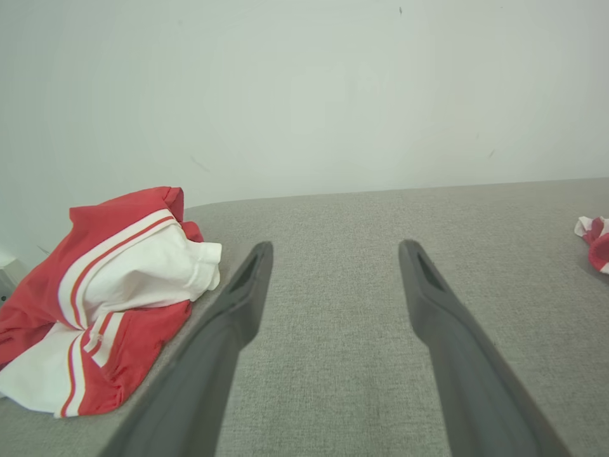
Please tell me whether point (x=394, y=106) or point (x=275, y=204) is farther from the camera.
point (x=394, y=106)
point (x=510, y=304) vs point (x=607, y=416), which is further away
point (x=510, y=304)
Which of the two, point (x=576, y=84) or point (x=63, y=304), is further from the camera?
point (x=576, y=84)
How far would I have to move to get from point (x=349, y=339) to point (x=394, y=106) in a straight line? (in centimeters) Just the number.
48.1
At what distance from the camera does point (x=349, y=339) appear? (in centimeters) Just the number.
22.8
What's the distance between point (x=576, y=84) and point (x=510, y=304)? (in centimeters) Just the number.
54.2
